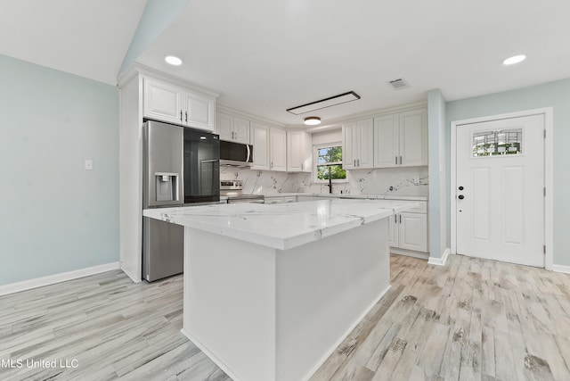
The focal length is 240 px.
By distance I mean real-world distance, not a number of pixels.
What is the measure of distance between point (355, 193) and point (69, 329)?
13.6 ft

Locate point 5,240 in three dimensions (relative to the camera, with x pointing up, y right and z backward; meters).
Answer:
(-0.48, -2.67, -2.32)

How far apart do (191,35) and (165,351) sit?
2.33 meters

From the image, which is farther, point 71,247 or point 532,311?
point 71,247

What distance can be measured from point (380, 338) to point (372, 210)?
885mm

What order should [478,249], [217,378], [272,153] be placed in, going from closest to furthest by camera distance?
[217,378] < [478,249] < [272,153]

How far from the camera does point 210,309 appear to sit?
1.48 meters

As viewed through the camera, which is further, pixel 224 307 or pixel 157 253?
pixel 157 253

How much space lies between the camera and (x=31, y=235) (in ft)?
8.05

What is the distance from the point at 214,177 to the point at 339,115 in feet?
8.14

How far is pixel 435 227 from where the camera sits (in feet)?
10.6

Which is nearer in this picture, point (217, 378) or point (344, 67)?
point (217, 378)

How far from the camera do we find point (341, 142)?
4.86 m

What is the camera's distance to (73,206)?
2.70m

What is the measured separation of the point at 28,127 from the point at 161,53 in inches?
61.6

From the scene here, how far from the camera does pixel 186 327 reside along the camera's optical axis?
1.69m

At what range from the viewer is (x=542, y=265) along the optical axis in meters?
3.01

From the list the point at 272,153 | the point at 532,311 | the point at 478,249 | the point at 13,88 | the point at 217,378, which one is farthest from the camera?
the point at 272,153

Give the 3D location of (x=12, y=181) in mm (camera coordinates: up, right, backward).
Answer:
(86, -2635, -2354)

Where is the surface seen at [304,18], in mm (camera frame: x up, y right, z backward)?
(1277, 142, -1805)

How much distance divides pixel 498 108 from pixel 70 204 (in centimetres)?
540

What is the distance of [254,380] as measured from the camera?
122cm

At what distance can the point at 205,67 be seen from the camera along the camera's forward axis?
2527 millimetres
